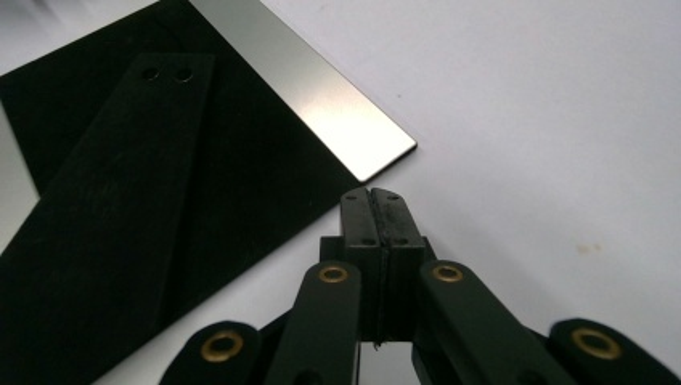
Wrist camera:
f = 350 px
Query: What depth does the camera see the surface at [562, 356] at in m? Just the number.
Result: 0.054
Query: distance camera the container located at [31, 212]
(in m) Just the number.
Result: no container visible
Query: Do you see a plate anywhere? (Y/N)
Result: Y
